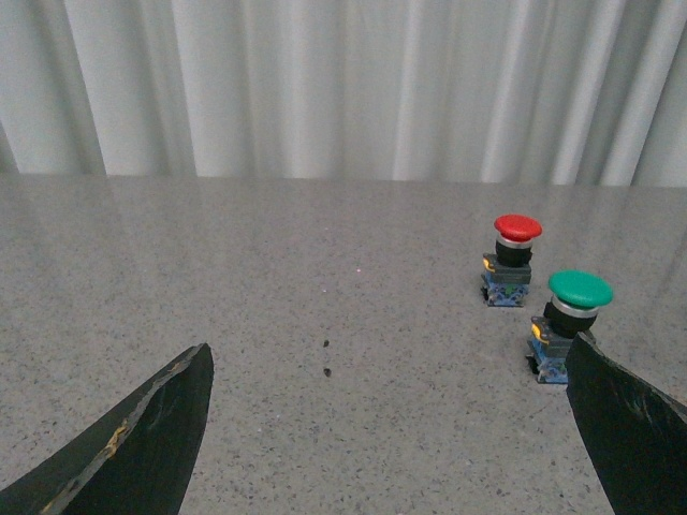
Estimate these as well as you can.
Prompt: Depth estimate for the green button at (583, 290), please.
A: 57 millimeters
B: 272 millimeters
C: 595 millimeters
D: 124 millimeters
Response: B

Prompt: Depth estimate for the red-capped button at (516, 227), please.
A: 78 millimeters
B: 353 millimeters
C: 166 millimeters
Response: B

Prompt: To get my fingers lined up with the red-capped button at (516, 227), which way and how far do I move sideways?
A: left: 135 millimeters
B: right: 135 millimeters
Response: B

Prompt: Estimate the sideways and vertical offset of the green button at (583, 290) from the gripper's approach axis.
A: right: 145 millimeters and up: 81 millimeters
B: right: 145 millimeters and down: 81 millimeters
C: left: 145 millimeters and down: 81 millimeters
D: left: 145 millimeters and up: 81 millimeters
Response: B

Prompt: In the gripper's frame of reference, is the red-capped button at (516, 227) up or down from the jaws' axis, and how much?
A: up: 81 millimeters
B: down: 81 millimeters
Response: B

